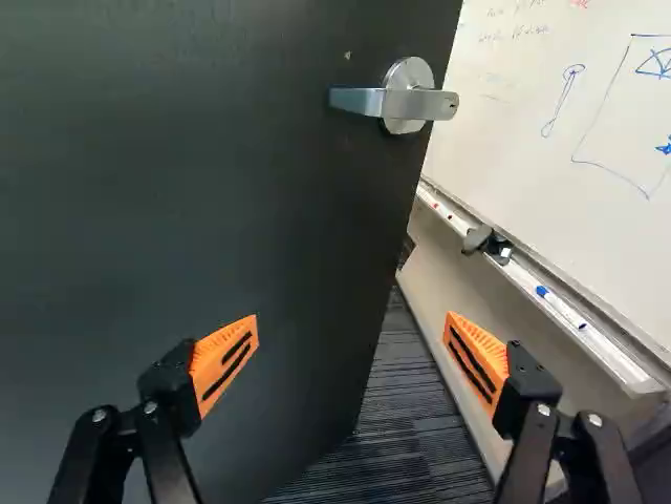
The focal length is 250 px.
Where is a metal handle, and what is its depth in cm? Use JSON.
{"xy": [409, 102], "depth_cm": 23.7}
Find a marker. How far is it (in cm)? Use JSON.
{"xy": [567, 312], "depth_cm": 51.1}
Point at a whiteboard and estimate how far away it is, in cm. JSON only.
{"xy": [553, 149], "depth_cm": 56.8}
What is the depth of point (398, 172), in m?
0.362
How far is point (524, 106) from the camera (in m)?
0.637
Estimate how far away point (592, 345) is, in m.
0.443
